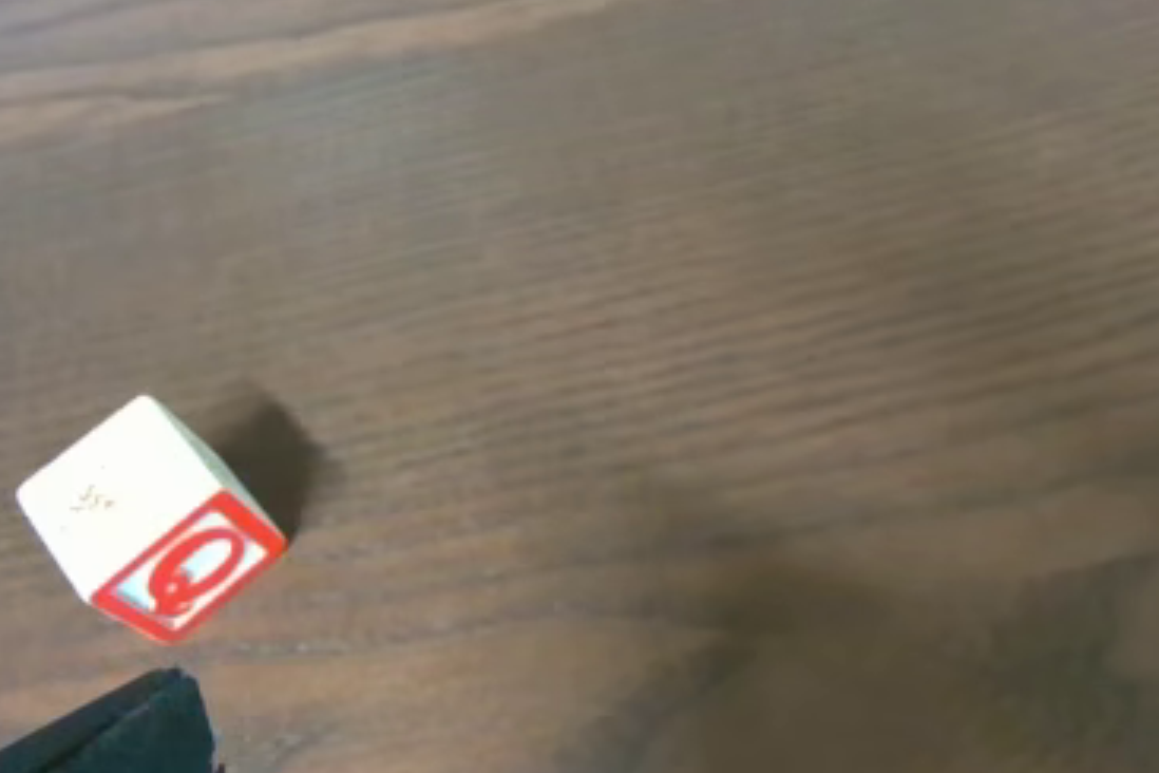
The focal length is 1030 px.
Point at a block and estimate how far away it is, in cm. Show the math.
Position in the image: (159, 536)
Edge pixels: (77, 441), (218, 609)
Size in pixels = sqrt((218 - 77)^2 + (609 - 441)^2) = 219 px
True size: about 4.2 cm
Distance from the camera = focal length * true size / size in pixels = 1030 * 4.2 / 219 = 19.8 cm
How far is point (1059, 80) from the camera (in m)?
0.259
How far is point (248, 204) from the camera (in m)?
0.264
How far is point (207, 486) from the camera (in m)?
0.192
